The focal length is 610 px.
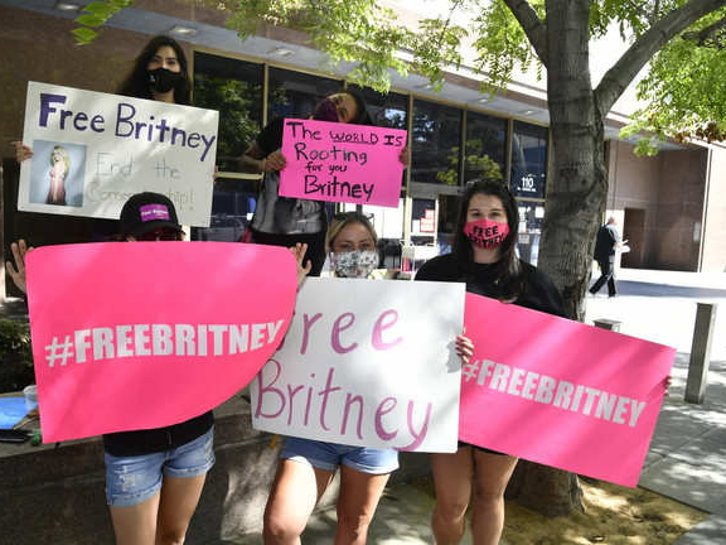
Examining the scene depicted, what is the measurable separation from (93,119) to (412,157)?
1333cm

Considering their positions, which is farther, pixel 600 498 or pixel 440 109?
pixel 440 109

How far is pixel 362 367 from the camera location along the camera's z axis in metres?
2.40

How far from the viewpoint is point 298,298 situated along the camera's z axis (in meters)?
2.44

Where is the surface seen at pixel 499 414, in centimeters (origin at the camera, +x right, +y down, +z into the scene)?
(57, 59, 258)

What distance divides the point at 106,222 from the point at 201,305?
139 centimetres

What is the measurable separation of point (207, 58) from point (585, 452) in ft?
36.1

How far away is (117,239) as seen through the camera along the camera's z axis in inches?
94.8

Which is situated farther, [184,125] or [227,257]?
[184,125]

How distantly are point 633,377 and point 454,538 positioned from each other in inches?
40.6

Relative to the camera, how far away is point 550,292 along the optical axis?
9.08ft

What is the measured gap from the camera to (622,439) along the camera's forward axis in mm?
2626

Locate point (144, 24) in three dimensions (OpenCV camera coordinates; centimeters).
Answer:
(-368, -417, 997)

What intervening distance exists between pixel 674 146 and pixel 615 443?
2500 cm

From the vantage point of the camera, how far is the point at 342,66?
39.6 feet

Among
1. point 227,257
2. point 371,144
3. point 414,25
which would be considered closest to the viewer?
point 227,257

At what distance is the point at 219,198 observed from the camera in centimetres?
1215

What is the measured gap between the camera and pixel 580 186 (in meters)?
3.64

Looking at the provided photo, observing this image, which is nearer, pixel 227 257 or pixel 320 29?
pixel 227 257

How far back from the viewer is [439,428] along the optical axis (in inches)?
94.2

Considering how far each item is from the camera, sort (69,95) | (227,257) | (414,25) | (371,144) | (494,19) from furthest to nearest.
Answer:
(414,25)
(494,19)
(371,144)
(69,95)
(227,257)

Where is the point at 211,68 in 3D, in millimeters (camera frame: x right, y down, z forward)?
(-2981, -3994, 11715)

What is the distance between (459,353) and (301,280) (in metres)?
0.68
